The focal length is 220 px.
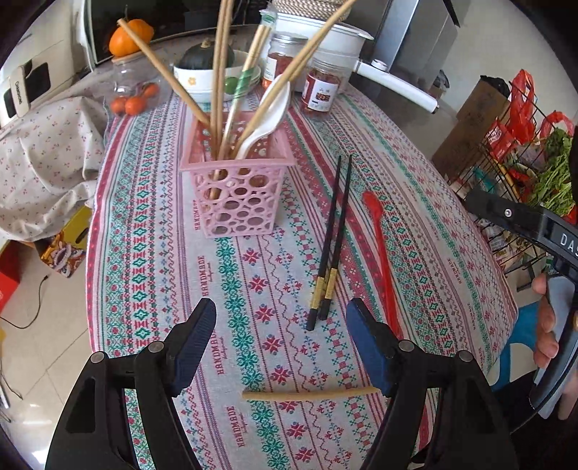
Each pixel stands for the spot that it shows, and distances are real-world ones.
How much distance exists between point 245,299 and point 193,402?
0.358ft

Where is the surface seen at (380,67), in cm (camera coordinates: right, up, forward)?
(21.5, 38.5, 33.4)

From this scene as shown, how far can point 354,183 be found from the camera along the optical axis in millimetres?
294

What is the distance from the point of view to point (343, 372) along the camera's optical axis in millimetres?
176

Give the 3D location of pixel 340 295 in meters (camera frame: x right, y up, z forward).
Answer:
(0.058, -0.052, 0.213)

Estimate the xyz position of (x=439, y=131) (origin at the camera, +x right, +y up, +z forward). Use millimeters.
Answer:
(1330, 953, 1349)

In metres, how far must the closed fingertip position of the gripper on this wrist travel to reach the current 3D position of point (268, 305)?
0.072

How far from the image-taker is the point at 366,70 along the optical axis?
350mm

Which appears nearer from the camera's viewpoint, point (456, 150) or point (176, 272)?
point (176, 272)

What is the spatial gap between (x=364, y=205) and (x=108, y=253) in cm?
31.7

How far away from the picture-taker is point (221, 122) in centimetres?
16.5

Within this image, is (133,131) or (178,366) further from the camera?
(133,131)

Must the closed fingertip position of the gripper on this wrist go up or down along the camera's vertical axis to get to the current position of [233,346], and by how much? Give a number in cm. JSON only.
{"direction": "down", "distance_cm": 5.4}

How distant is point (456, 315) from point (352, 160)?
0.906 feet

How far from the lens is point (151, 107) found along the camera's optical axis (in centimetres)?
31.5

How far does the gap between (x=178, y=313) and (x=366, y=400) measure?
0.644ft

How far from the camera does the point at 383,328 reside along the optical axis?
3.32 inches

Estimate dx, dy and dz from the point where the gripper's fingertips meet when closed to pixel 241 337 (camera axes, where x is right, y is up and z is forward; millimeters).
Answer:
(-36, -47, 50)

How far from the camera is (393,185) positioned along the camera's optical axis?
1.019 feet

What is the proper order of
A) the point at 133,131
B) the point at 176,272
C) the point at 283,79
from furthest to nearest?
1. the point at 133,131
2. the point at 176,272
3. the point at 283,79

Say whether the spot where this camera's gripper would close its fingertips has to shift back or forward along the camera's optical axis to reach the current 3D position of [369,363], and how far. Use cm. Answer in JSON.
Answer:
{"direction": "back", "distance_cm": 5.4}

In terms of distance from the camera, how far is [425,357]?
6.3 centimetres

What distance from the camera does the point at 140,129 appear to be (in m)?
0.282

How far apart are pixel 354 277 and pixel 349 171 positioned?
0.527ft

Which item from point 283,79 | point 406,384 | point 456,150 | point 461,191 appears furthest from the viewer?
point 456,150

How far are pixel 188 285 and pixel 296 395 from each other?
0.140 m

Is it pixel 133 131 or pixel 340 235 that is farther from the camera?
pixel 133 131
